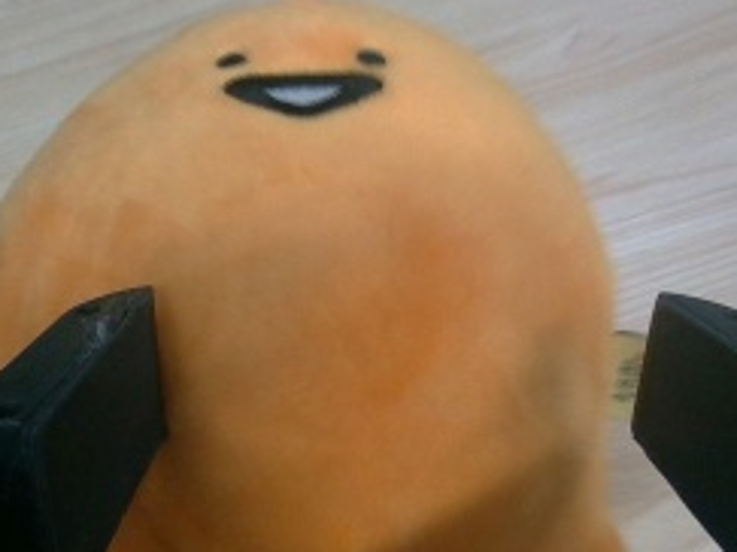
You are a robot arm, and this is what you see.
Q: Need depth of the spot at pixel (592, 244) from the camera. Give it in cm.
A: about 20.7 centimetres
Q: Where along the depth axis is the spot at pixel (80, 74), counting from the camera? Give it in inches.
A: about 9.5 inches
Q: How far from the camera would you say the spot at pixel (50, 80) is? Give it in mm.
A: about 240 millimetres
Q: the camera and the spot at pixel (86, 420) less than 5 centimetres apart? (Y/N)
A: N
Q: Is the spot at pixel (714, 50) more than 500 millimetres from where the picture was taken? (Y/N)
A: N
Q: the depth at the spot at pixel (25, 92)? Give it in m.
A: about 0.237 metres
